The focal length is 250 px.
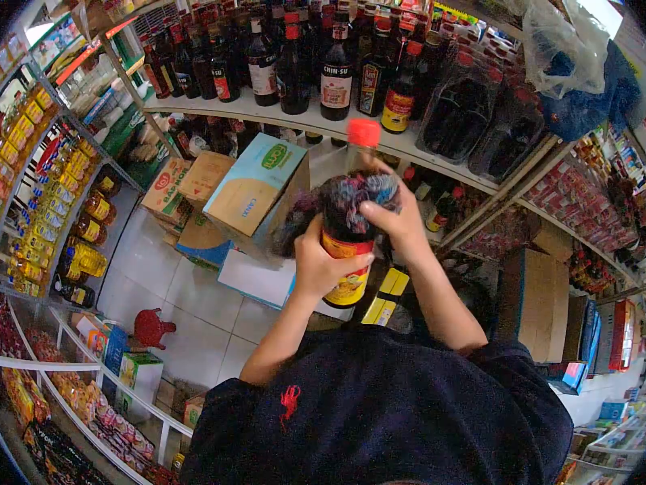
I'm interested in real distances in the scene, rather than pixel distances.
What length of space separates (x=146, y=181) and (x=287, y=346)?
1755mm

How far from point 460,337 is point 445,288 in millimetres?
85

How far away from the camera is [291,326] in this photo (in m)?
0.307

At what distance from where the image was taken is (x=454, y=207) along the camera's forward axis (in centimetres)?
79.0

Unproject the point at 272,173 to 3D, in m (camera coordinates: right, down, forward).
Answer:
(-0.110, -0.151, 0.522)

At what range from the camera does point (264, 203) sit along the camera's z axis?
0.506 meters

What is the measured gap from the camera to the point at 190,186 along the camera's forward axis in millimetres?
737

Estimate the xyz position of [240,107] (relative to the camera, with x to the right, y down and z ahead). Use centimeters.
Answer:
(-23.8, -38.6, 61.0)

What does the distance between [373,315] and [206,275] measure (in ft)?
3.257

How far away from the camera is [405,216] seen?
0.249 metres

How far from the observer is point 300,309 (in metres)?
0.301

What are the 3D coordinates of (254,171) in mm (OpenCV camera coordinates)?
(-153, -157, 523)

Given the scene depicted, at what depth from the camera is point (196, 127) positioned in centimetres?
84.5

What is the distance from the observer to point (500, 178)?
47.5 cm

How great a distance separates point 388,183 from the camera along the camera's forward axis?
0.226 m

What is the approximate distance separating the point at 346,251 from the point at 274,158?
14.00 inches
